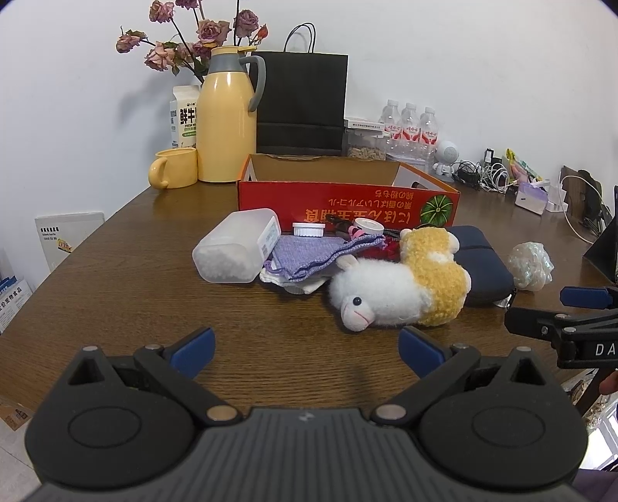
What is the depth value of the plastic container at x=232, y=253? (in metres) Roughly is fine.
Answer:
0.25 m or so.
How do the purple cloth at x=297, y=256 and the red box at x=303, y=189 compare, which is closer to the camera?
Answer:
It's the purple cloth.
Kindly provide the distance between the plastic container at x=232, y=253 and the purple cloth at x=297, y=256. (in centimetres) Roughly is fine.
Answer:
Looks like 7 cm.
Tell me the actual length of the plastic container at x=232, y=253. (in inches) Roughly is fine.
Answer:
About 4 in, I think.
